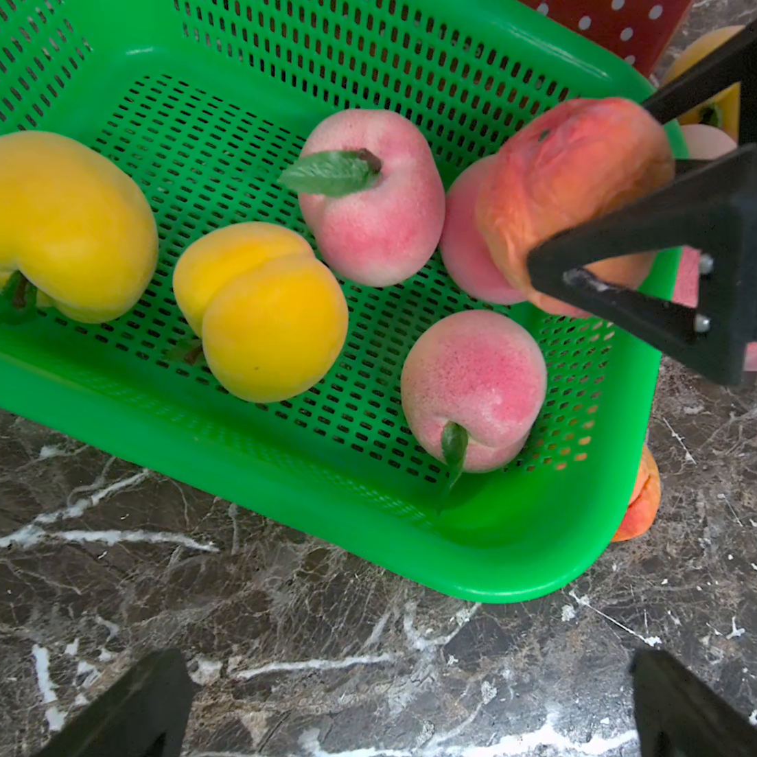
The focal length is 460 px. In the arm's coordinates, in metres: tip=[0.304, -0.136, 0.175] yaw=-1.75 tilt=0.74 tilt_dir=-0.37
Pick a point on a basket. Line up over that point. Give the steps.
Basket: at (395, 542)
Spot straight below the gripper: (353, 590)
Gap right in the picture ≈ 0.008 m
Gap up in the picture ≈ 0.024 m
Picture right, in the arm's axes = (cos(yaw), sin(yaw)) = (cos(-1.75), sin(-1.75)) = (-0.178, -0.984)
Picture up, in the arm's axes = (-sin(yaw), cos(yaw)) = (0.984, -0.178)
Move = gap right * picture right + gap up * picture up = 0.008 * (-0.178, -0.984) + 0.024 * (0.984, -0.178) = (0.022, -0.012) m
Target = tip + move = (0.304, -0.136) + (0.022, -0.012) = (0.326, -0.148) m
Length of the move = sqrt(0.022^2 + (-0.012)^2) = 0.025 m
Already lined up (within 0.02 m)? 0.025 >= 0.02, so no
